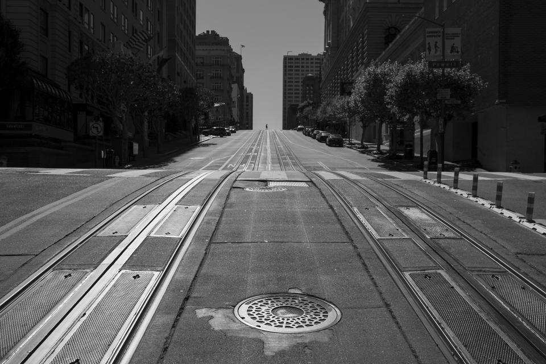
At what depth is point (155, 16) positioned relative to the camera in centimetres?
7531

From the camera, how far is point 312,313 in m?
6.95

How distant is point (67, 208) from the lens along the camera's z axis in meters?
12.8

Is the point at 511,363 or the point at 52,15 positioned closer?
the point at 511,363

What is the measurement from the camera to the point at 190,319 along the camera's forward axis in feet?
22.0

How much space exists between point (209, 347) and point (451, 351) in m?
2.71

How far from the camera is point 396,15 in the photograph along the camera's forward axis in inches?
3123

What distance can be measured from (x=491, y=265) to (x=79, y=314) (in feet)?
21.7

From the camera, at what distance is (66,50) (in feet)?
137

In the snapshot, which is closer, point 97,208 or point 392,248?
point 392,248

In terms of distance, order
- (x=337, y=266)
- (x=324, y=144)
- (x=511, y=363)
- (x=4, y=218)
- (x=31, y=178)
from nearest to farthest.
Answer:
(x=511, y=363) < (x=337, y=266) < (x=4, y=218) < (x=31, y=178) < (x=324, y=144)

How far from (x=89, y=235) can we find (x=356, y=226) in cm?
553

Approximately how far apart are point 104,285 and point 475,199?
35.8 ft

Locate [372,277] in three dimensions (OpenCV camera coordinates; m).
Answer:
(1.57, 1.51, 8.35)

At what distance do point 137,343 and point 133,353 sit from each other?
0.76 ft

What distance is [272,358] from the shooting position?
5.69m

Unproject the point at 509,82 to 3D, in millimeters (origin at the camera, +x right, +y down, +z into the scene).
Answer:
(15125, -6388, 33812)

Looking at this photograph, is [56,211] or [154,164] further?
[154,164]

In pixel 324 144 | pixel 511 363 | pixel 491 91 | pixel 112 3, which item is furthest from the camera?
pixel 324 144

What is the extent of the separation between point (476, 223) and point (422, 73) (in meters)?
24.3

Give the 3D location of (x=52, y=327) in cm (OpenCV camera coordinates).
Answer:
(-267, 176, 639)

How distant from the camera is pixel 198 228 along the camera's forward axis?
11078 millimetres

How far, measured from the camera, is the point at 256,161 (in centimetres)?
4281
